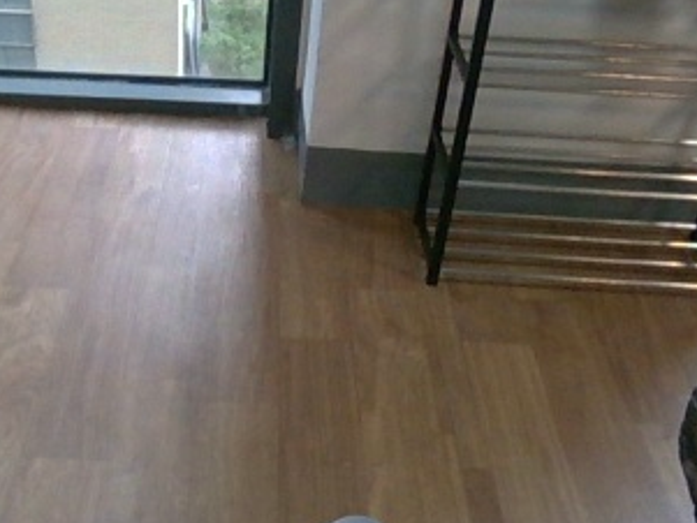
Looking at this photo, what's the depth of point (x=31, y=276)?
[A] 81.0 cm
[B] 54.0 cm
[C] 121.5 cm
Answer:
[C]
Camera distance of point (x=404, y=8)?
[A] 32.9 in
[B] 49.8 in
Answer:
[B]
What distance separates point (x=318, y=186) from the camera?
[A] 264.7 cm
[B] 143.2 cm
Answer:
[B]
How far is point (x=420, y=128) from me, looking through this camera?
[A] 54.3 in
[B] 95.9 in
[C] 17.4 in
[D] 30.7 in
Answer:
[A]
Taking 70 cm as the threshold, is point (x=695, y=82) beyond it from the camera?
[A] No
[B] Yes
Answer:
[B]
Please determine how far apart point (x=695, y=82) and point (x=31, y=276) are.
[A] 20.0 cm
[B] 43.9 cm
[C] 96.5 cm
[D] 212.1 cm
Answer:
[C]
